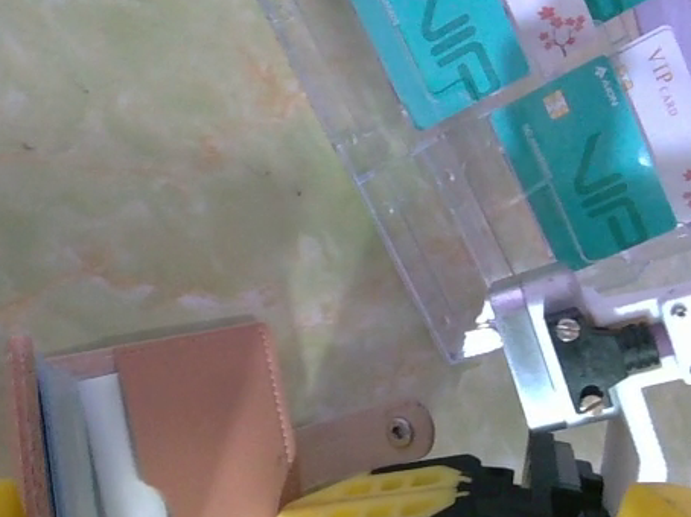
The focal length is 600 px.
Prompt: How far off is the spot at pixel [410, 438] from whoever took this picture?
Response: 216mm.

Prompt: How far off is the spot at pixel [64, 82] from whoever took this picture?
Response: 190mm.

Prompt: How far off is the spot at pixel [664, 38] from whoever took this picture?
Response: 272mm.

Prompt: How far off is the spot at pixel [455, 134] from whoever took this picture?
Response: 276mm.

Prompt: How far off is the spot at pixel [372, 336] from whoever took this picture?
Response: 259mm.

